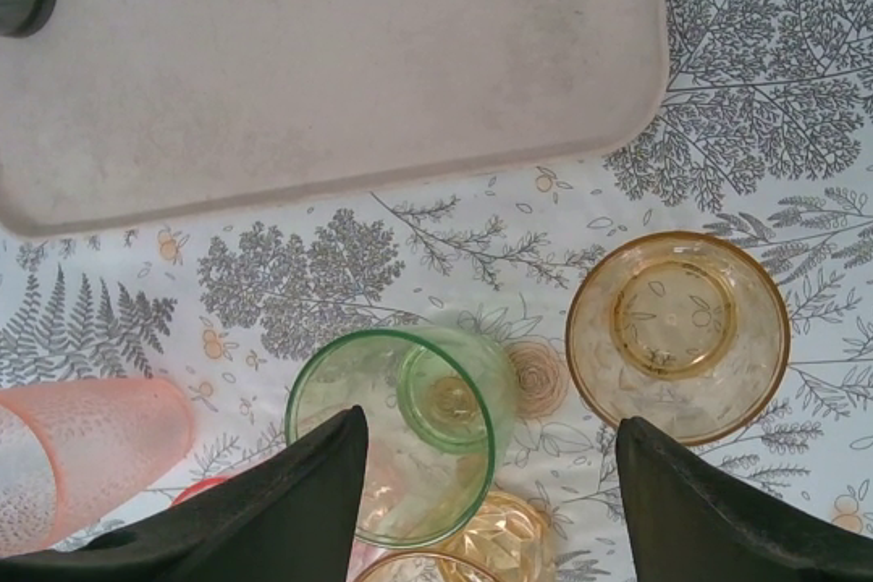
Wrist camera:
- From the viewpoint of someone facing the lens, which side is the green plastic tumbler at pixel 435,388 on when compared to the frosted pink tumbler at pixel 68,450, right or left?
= left
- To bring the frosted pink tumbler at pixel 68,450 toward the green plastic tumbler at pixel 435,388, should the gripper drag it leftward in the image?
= no
